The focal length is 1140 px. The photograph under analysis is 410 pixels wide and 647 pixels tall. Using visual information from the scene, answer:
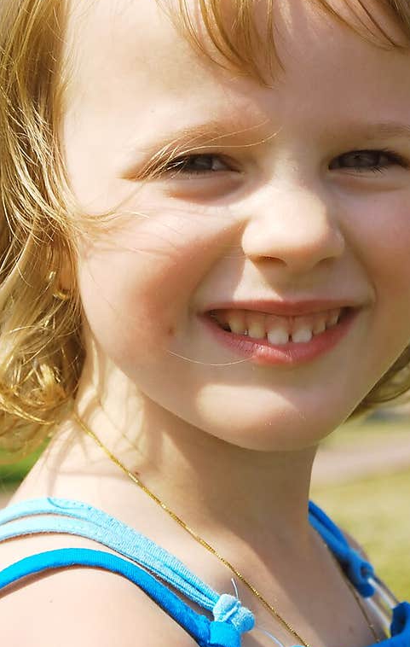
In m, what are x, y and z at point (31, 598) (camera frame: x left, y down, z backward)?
(0.19, 0.31, -1.30)

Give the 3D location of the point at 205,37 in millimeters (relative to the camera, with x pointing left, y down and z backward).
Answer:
(0, -341, -1338)

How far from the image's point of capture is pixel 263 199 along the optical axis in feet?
4.40

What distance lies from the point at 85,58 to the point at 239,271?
352mm

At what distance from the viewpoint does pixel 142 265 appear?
139cm

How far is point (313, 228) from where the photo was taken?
132cm

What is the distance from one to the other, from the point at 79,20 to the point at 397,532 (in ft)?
24.8

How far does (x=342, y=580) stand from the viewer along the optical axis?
1892mm

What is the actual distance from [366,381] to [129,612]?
454mm

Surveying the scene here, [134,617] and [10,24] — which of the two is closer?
[134,617]

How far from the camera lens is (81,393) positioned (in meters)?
1.68

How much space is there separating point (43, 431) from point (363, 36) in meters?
0.87

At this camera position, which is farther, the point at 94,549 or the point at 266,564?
the point at 266,564

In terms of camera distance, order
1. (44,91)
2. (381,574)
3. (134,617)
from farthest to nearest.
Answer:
(381,574) → (44,91) → (134,617)

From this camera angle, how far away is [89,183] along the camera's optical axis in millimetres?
1456

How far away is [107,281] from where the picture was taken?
4.72 feet

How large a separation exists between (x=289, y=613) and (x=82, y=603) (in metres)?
0.41

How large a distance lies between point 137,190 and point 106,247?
0.30ft

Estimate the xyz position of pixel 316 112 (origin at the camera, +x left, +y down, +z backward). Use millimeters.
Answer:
(-134, -253, -1344)

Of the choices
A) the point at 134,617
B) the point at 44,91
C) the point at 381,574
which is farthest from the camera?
the point at 381,574

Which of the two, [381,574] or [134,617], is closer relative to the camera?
[134,617]

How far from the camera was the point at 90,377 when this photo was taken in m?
1.66

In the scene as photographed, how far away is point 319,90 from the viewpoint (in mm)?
1347
